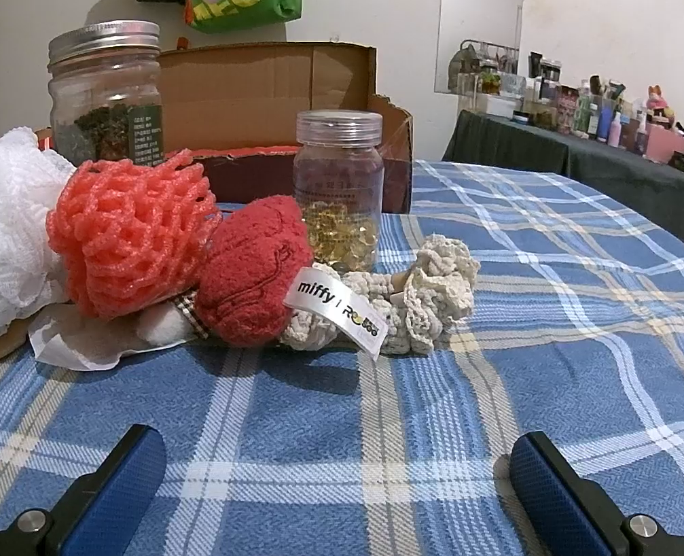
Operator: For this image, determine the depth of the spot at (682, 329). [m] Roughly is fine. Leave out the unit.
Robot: 0.17
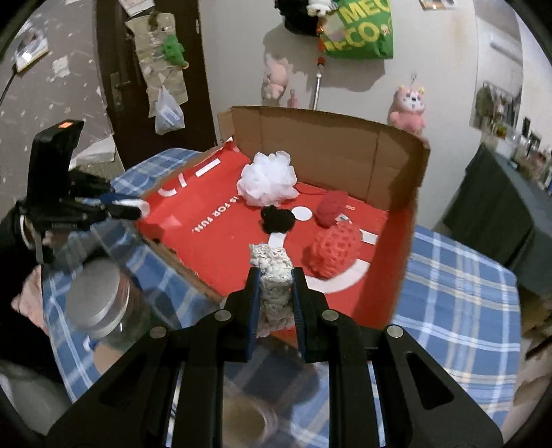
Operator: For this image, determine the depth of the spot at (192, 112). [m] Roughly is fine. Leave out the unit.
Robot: 1.39
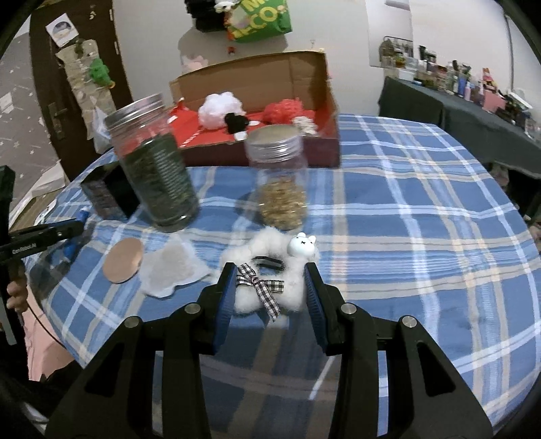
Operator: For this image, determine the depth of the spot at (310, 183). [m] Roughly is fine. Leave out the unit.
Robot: 0.22
